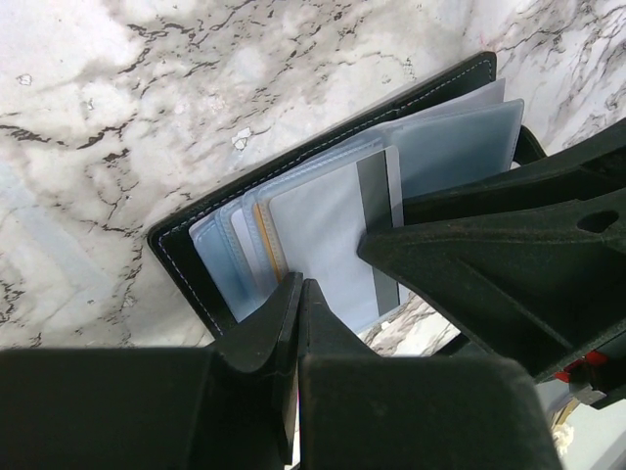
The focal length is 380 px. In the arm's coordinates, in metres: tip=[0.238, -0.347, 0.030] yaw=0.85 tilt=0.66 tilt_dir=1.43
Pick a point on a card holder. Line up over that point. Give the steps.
Card holder: at (170, 242)
Where the gripper would land: (280, 268)
Offset right in the image ≈ -0.042 m
Offset up in the image ≈ 0.028 m
Image right, in the arm's axes = (cos(yaw), sin(yaw)) = (cos(0.85), sin(0.85)) = (0.660, 0.751)
Image up, in the arm's axes = (-sin(yaw), cos(yaw)) = (-0.751, 0.660)
Move = offset right × image right + offset up × image up = -0.042 × (0.660, 0.751) + 0.028 × (-0.751, 0.660) = (-0.049, -0.013) m
Target = tip + move = (0.238, -0.347) + (-0.049, -0.013) = (0.189, -0.360) m
Length of the move = √((-0.049)² + (-0.013)²) = 0.051 m
Lined up before moving (within 0.02 m)? 0.051 ≥ 0.02, so no
